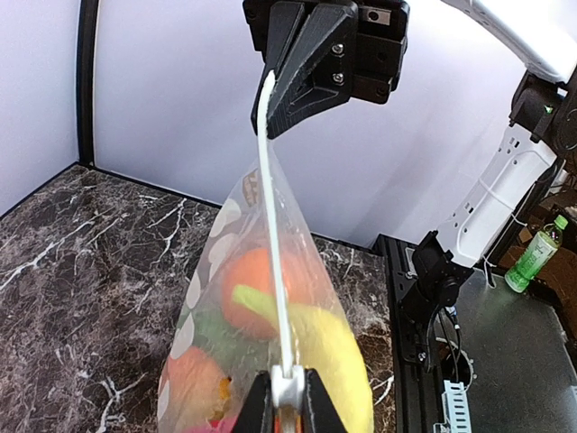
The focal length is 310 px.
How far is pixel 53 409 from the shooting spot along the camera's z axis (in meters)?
0.225

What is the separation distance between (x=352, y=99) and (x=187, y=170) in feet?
1.210

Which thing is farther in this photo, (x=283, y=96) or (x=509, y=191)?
(x=509, y=191)

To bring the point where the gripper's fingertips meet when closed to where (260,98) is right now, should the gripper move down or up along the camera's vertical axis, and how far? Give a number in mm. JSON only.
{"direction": "up", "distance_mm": 109}

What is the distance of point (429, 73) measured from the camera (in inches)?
18.35

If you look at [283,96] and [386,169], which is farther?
[386,169]

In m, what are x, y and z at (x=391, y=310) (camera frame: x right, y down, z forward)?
(0.184, 0.155, 0.478)

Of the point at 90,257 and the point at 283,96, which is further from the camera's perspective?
the point at 90,257

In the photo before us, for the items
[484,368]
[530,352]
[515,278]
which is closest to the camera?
[484,368]

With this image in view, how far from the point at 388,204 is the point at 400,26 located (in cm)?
50.4

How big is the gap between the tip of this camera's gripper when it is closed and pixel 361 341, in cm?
36.4

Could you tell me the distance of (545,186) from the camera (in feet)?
1.586

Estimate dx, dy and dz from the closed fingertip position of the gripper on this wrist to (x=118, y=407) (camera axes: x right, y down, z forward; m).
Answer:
(-0.178, 0.150, 0.166)

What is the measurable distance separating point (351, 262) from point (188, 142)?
1.319 ft

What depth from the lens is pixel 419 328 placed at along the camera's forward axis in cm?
43.3

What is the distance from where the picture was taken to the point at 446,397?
348mm

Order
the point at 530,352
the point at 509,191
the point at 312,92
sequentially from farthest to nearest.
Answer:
the point at 530,352, the point at 509,191, the point at 312,92

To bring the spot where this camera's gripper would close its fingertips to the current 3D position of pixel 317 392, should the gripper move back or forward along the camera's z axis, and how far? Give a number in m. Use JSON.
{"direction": "back", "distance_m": 0.018}

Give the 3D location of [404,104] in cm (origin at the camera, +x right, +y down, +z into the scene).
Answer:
(22.4, -20.6, 50.6)

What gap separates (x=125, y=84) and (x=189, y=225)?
340mm

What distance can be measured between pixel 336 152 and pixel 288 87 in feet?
1.498

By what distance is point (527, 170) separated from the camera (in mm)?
283

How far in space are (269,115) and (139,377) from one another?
319 millimetres

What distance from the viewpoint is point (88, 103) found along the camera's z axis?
1.903ft

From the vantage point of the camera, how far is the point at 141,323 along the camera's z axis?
0.354 m

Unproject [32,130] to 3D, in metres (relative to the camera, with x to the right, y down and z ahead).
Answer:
(-0.493, -0.173, 0.457)

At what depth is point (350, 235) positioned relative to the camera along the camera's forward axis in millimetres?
672
